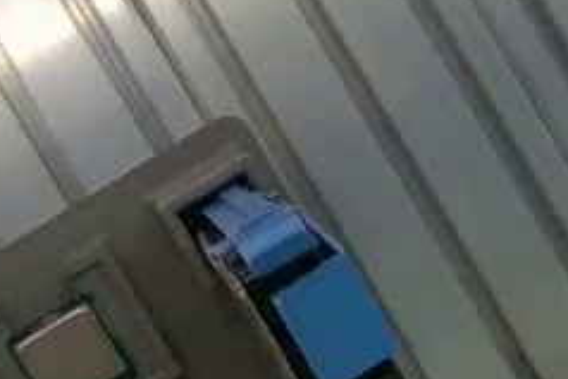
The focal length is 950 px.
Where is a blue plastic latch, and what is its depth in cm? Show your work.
Location: (330, 313)
Opposite edges: (308, 275), (364, 372)
Apparent span = √((364 − 308)² + (372 − 275)²) = 112 px
True span ≈ 2.6 cm
Distance = focal length × true span / apparent span = 950 × 2.6 / 112 = 22.1 cm
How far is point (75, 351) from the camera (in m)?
0.353
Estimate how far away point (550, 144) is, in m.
0.384
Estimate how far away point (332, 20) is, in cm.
38.3
